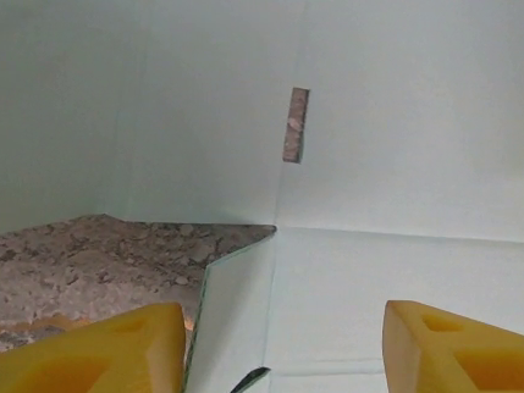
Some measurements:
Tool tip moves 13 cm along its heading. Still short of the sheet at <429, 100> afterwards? no
